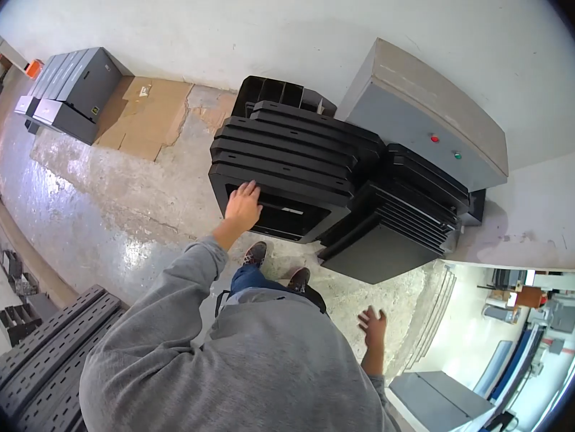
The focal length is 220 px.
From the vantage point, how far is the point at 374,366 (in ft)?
1.375

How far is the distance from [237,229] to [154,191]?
108.1 cm

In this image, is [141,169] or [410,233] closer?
[410,233]

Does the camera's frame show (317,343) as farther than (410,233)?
No

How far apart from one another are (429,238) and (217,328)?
3.159 ft

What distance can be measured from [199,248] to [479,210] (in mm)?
1703

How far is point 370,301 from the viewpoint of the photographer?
1415 millimetres

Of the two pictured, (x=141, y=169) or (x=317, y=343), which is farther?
(x=141, y=169)

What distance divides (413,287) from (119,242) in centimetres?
216.5

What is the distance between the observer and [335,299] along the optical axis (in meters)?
1.393

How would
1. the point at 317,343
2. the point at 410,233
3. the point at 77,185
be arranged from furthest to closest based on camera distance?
the point at 77,185 > the point at 410,233 > the point at 317,343

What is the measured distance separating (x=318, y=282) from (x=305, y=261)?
0.552ft

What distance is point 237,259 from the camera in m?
1.294

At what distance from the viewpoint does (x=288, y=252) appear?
4.444 feet

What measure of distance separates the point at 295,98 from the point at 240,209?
76.0 cm

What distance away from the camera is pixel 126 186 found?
1228 millimetres

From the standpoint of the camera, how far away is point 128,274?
120.0 cm

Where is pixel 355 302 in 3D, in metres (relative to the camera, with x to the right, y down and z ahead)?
(0.471, 0.602, 1.408)

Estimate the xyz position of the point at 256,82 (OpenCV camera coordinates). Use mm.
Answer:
(-155, -685, 986)

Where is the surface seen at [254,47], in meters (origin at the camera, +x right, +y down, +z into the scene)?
(-0.161, -0.872, 0.902)

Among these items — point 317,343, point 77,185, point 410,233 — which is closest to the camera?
point 317,343

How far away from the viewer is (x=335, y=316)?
4.532 ft

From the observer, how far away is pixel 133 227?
3.986 feet
